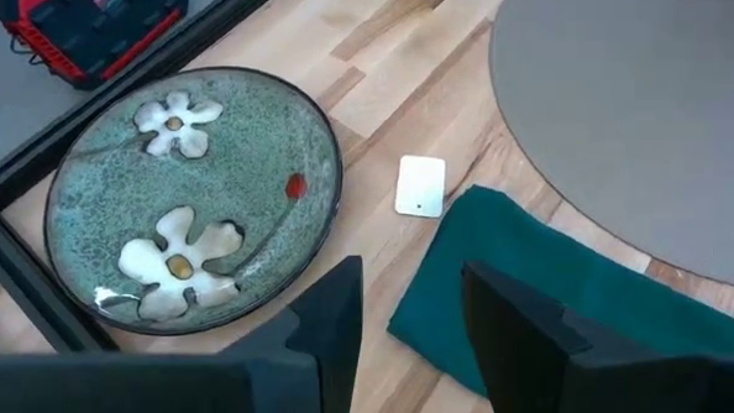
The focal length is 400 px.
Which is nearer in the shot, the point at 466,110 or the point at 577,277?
the point at 577,277

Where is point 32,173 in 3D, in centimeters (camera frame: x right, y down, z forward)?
(-26.1, -2.6, 31.9)

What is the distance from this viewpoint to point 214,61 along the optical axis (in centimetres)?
37.0

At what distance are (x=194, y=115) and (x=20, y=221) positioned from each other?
151 millimetres

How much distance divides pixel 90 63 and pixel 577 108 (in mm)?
1543

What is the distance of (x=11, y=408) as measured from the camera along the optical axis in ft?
0.118

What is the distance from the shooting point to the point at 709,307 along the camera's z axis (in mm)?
242

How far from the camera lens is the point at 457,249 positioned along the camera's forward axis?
26.9cm

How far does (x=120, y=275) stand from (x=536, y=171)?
30.6cm

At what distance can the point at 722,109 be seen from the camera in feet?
1.013

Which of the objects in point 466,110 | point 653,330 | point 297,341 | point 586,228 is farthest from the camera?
point 466,110

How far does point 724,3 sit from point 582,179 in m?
0.248

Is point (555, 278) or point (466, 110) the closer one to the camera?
point (555, 278)

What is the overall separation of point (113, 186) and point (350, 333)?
292 mm

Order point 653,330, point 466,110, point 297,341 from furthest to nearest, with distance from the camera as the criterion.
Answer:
point 466,110 > point 653,330 > point 297,341

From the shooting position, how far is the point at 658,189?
28.5 cm

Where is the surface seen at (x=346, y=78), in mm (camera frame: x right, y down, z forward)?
(-18, -112, 353)

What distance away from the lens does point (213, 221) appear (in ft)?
0.960

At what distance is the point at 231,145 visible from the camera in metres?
0.318

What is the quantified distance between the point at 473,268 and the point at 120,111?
32.9cm

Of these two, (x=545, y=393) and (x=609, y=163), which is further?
(x=609, y=163)

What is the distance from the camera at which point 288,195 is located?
11.70 inches

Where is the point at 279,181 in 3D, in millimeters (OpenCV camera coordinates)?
(-65, -19, 304)
